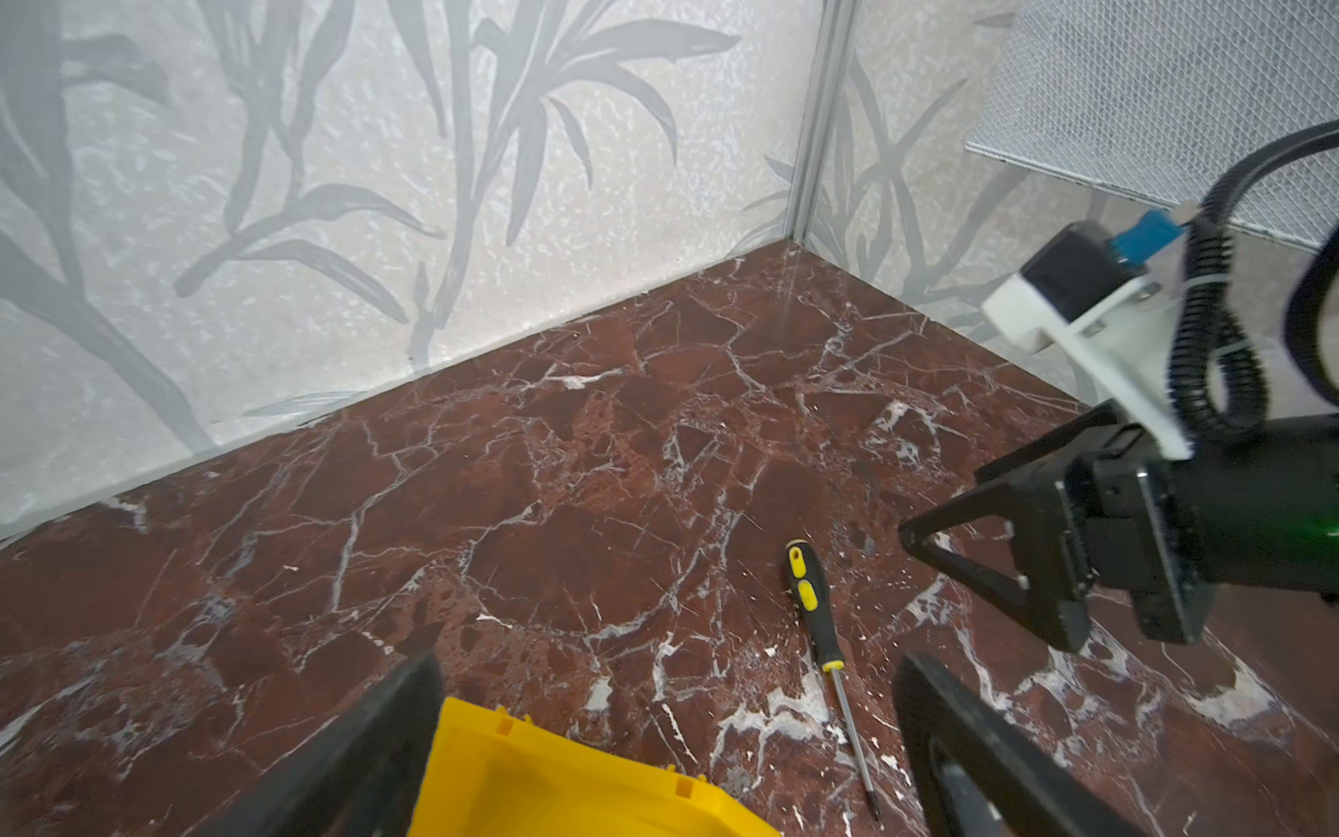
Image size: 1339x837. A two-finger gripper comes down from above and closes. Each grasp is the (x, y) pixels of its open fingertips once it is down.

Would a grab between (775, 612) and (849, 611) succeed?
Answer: Yes

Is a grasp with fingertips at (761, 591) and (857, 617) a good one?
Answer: Yes

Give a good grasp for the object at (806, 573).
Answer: [[782, 613], [842, 610]]

